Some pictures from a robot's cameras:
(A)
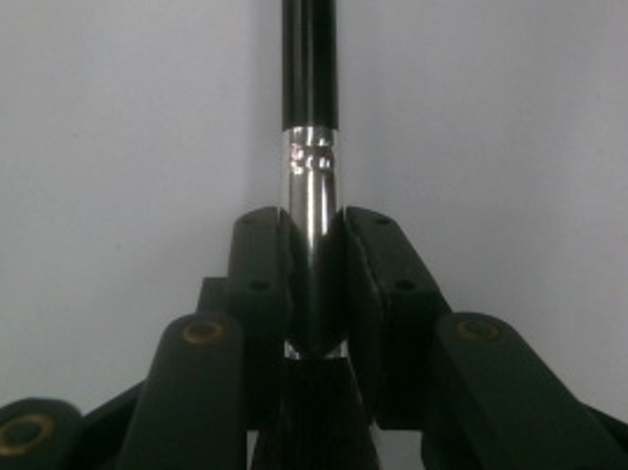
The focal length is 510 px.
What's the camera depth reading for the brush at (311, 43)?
~91 mm.
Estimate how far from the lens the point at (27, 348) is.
~105 mm.
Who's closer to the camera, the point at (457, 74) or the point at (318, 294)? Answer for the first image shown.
The point at (318, 294).
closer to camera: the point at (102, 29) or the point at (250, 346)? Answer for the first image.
The point at (250, 346).
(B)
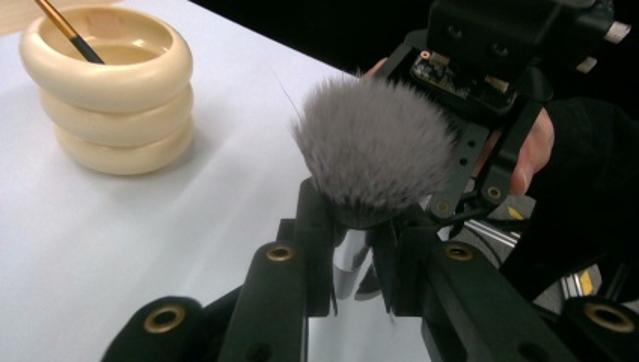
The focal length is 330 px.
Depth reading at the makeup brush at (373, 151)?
~73 mm.
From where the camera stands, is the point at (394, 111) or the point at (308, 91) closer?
The point at (394, 111).
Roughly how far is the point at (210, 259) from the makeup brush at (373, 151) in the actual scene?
~203 mm.
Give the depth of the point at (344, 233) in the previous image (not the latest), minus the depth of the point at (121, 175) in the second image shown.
-176 mm.
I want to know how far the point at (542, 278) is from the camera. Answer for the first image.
~124 mm.
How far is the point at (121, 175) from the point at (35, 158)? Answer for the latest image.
~64 mm.
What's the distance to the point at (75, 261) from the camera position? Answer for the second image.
~215 mm.
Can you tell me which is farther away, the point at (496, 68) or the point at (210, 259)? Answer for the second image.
The point at (210, 259).
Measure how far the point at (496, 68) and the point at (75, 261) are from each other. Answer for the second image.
~274 mm.
